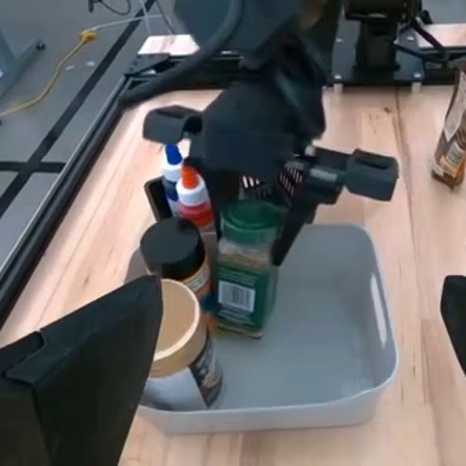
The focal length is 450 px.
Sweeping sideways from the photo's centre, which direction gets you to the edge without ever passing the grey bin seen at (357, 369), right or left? left
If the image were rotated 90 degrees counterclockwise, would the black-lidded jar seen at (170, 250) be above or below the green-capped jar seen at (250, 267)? below
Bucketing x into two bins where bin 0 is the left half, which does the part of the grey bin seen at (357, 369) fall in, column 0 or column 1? column 1
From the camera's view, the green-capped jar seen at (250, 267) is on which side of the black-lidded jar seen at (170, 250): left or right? right
